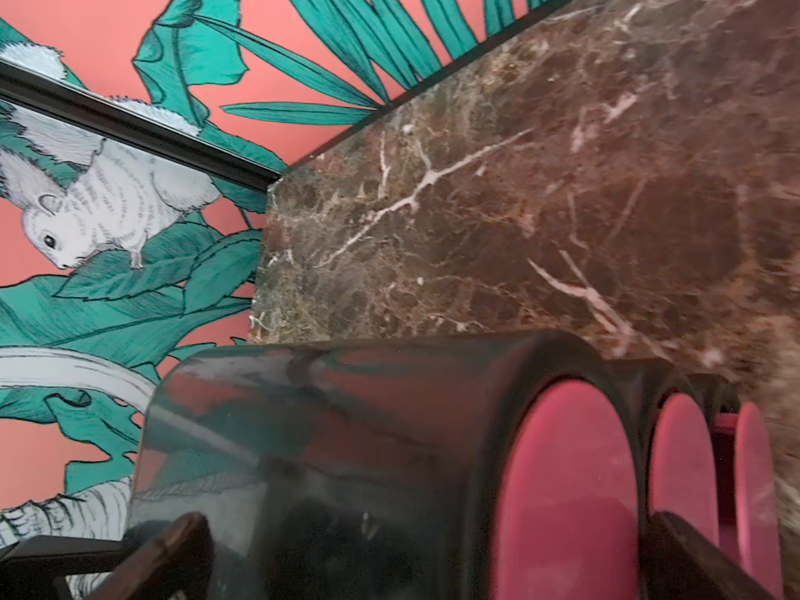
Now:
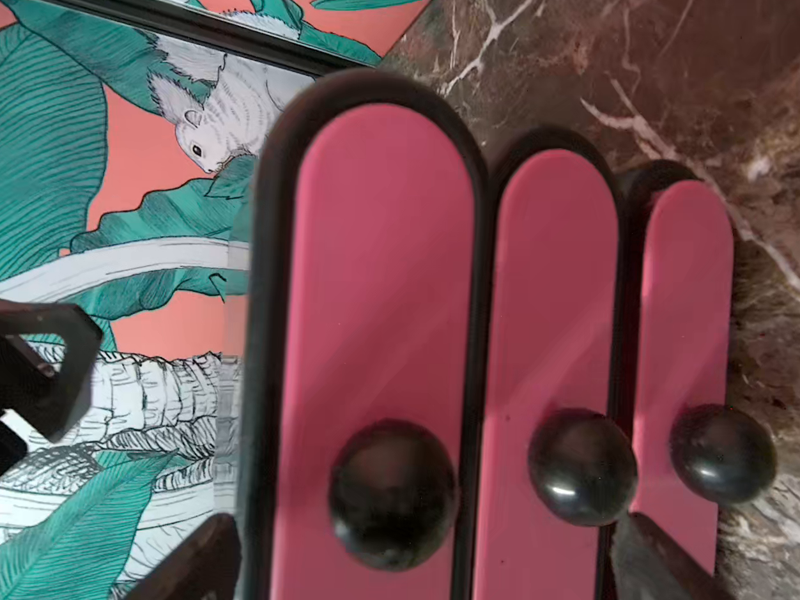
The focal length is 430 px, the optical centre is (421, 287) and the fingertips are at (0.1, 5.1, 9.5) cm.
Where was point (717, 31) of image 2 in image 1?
[659, 232]
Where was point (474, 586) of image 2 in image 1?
out of view
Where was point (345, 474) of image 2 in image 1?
out of view
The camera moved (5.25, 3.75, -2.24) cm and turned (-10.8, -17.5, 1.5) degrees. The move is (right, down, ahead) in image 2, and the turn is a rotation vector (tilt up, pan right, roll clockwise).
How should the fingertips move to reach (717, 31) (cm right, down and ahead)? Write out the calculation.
In image 1: (659, 232)
Lens distortion: small
Without the rotation = (659, 232) rotated by (10.8, 17.5, -1.5) degrees = (892, 107)
Shift in x = 892 - 717 = 175 px
Pixels from centre = 892 - 421 = 471 px
Depth = (focal length · move right - pixels from centre · move ahead) / shift = (430 · 5.25 - 471 · (-2.24)) / 175 = (2257.5 - (-1055.04)) / 175 = 3312.54 / 175 = 18.9 cm
Right of the camera ≈ 13.0 cm
Down from the camera ≈ -10.5 cm
From the fingertips = (right, down, depth) - fingertips = (13.0, -10.5, 18.9) - (0.1, 5.1, 9.5) = (12.9, -15.6, 9.4) cm
Is that point where the fingertips would close? no
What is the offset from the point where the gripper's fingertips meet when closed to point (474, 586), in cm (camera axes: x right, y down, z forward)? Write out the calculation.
In image 1: out of view, so can't triangulate
Depth ≈ 12.5 cm
Right of the camera ≈ 1.5 cm
Down from the camera ≈ 8.1 cm
From the fingertips = (right, down, depth) - fingertips = (1.5, 8.1, 12.5) - (0.1, 5.1, 9.5) = (1.4, 3.0, 3.0) cm
Is that point where the fingertips would close? no
